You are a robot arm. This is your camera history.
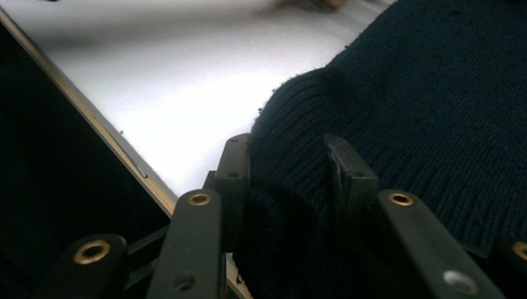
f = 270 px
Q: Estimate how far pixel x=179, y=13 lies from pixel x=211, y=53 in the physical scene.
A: Approximately 4.6 cm.
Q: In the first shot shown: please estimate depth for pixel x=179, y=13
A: Approximately 19.6 cm.
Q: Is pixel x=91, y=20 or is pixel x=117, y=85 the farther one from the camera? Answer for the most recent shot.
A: Pixel x=91, y=20.
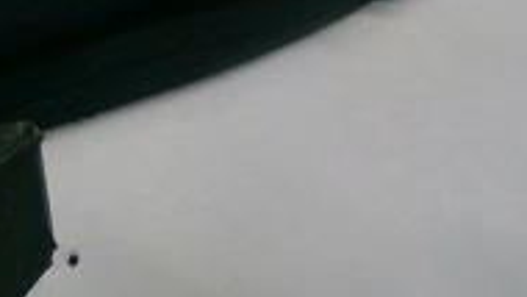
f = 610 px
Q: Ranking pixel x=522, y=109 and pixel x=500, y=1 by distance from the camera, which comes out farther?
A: Pixel x=500, y=1.
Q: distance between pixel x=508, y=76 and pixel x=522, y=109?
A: Approximately 1.7 cm.
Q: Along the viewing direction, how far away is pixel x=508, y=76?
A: Approximately 19.3 cm.
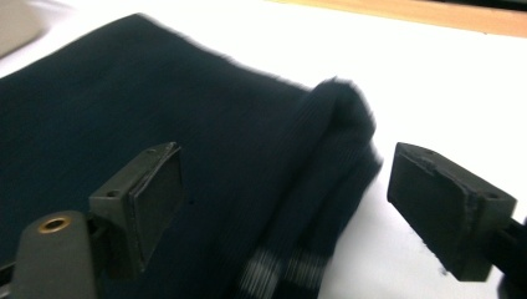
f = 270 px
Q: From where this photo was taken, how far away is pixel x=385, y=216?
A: Approximately 14.4 cm.
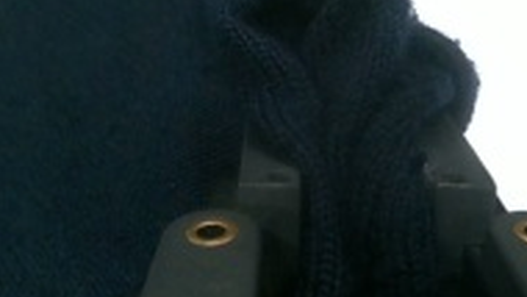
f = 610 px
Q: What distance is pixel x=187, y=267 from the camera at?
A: Approximately 6.7 cm.
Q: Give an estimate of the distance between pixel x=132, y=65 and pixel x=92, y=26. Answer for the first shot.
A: Approximately 4.6 cm.
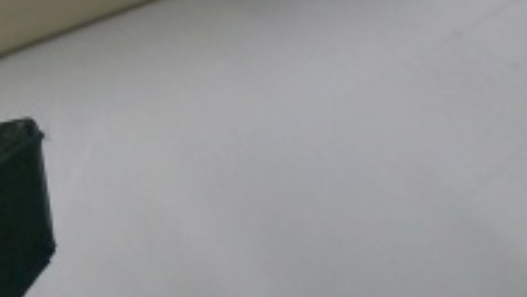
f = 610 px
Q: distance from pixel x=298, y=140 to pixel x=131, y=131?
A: Approximately 5.9 cm.
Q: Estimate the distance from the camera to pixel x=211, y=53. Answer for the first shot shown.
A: Approximately 18.0 cm.
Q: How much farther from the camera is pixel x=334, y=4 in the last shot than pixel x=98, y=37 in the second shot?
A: 8.4 cm.
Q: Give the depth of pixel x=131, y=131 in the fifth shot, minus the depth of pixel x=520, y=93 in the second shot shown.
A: 3.0 cm.
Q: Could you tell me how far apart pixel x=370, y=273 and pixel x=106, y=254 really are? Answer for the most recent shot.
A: Approximately 7.7 cm.
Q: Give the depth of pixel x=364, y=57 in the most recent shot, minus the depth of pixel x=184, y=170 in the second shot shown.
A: 7.6 cm.
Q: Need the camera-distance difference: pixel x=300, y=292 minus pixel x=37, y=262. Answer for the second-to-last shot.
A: Approximately -8.8 cm.
